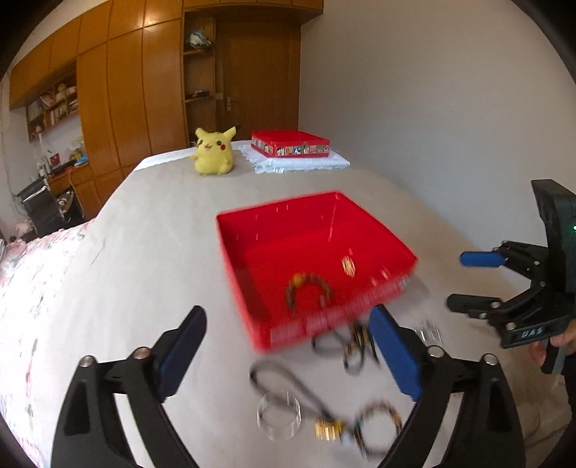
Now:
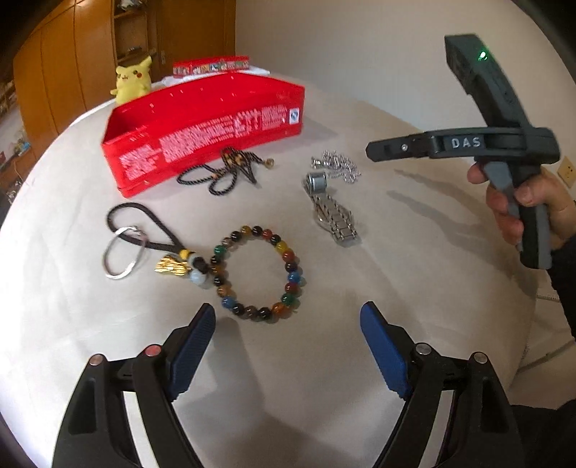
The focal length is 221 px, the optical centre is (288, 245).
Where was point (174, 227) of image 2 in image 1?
[321, 397]
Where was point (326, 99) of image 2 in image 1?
[412, 224]
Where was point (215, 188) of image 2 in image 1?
[348, 366]
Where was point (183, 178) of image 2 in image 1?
[316, 344]
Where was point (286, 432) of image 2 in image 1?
out of view
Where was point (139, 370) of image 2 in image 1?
on the gripper
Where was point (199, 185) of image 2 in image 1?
[334, 357]
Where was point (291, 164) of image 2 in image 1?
hidden
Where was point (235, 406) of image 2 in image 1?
out of view
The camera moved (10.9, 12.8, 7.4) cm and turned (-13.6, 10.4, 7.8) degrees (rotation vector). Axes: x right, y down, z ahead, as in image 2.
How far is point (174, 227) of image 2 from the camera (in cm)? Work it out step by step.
In image 1: (321, 397)
Lens distortion: too large to triangulate
Depth by eye ~ 16.4 cm
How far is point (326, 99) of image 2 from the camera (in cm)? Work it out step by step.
In image 1: (412, 224)
Lens distortion: too large to triangulate
Depth by eye ~ 41.7 cm
